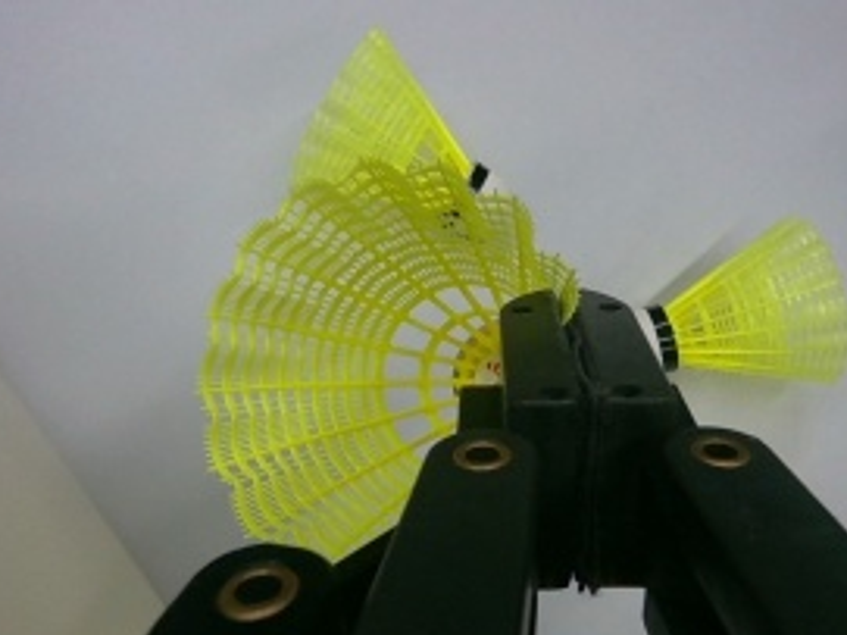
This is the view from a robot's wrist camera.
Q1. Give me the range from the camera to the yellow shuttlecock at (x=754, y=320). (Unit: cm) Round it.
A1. ~24 centimetres

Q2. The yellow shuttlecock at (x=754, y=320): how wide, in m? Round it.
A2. ~0.05 metres

